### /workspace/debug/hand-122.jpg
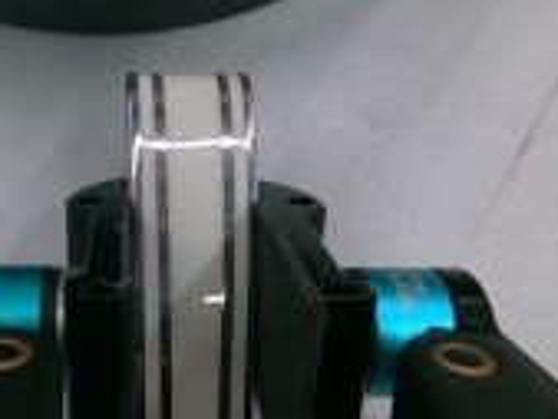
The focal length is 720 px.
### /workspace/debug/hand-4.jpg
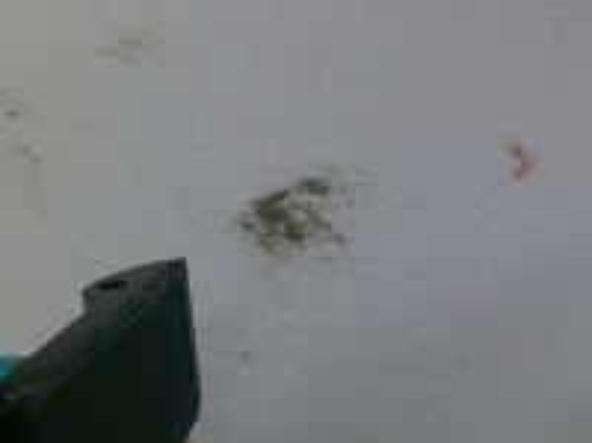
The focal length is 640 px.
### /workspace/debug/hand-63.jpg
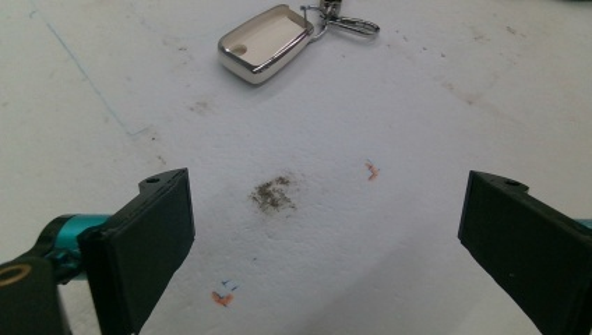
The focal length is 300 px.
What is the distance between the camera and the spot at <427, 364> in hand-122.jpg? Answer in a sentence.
The camera is 7.3 centimetres from the spot at <427, 364> in hand-122.jpg.
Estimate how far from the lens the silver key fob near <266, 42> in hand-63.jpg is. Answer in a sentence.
Its depth is about 20.6 centimetres.
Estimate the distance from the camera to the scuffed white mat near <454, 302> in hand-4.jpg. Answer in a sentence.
That's 12.9 centimetres.
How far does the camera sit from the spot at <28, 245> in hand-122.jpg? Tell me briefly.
Roughly 11.3 centimetres from the viewpoint.
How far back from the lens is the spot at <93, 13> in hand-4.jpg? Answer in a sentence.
That's 19.6 centimetres.
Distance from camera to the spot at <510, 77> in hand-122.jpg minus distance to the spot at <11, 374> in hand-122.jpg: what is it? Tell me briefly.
by 7.4 centimetres
